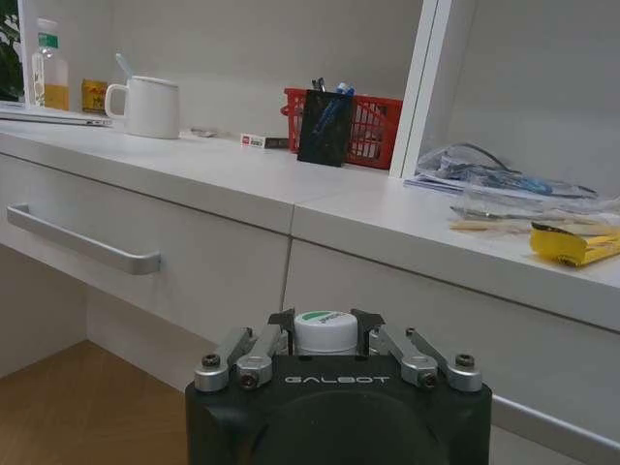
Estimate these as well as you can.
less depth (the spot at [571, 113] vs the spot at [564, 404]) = The spot at [564, 404]
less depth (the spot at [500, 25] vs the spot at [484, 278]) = The spot at [484, 278]
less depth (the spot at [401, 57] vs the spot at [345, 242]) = The spot at [345, 242]
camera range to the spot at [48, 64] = 95 centimetres
